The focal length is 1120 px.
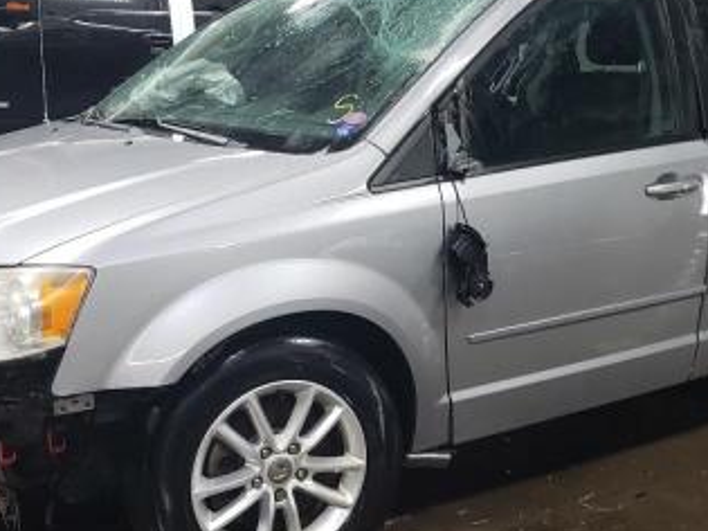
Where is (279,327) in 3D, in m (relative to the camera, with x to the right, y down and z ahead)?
(-0.18, 0.15, 2.69)

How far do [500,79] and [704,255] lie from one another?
0.92 metres

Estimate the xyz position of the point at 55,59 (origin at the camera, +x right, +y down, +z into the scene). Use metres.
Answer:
(-1.57, -1.08, 6.01)

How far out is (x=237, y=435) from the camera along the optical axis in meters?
2.66

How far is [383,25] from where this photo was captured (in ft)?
10.8

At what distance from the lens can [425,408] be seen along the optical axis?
9.66ft

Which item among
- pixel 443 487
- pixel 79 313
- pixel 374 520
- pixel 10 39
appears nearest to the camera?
pixel 79 313

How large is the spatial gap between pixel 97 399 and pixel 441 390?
0.93 m

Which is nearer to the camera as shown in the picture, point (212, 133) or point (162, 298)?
point (162, 298)

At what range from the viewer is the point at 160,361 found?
250 centimetres

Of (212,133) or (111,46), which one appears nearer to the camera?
(212,133)

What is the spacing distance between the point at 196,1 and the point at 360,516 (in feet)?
13.6

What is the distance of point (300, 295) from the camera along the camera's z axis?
8.63ft

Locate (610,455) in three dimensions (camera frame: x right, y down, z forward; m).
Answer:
(0.89, 0.66, 3.84)

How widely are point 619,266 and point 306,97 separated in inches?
40.0

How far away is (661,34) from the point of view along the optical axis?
11.1 ft

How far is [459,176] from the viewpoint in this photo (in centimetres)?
290

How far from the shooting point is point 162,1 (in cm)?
623

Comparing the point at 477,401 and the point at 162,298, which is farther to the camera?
the point at 477,401

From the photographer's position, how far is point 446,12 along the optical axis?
3.18 meters

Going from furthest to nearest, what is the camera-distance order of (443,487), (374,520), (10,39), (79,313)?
(10,39) → (443,487) → (374,520) → (79,313)

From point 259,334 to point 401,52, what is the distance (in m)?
0.94

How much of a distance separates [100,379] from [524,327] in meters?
1.18
